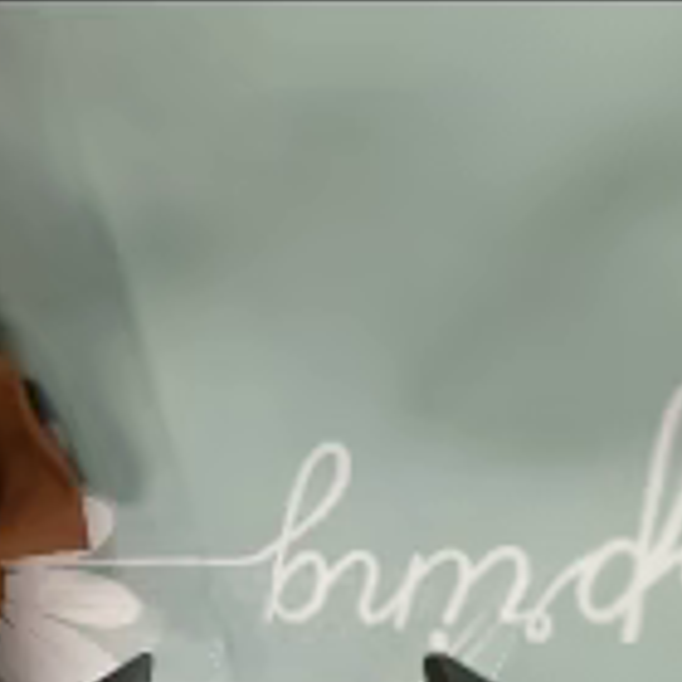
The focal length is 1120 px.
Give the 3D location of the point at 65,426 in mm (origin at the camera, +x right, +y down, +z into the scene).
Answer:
(-63, 19, 251)

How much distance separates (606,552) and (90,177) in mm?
123

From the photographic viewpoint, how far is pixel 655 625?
7.66 inches

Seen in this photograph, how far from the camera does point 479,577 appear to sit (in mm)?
209

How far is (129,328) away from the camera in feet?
0.765

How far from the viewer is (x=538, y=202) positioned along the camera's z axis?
184 millimetres

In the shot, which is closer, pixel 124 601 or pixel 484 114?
pixel 484 114

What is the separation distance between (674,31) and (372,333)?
2.76 inches

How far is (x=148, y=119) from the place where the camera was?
216mm

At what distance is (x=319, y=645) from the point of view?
234 millimetres

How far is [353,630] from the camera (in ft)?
0.748

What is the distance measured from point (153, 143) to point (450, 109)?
6.1 cm

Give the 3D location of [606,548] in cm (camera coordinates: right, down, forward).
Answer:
(4.6, 3.6, 19.5)

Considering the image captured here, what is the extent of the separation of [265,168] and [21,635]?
0.149m

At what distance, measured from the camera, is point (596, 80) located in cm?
17.5

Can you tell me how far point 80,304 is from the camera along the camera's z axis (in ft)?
0.779

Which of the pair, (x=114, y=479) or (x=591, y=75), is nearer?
(x=591, y=75)

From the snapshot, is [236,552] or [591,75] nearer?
[591,75]

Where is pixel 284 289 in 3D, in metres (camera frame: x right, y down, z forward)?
(-0.011, -0.010, 0.212)

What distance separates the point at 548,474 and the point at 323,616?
2.47 inches
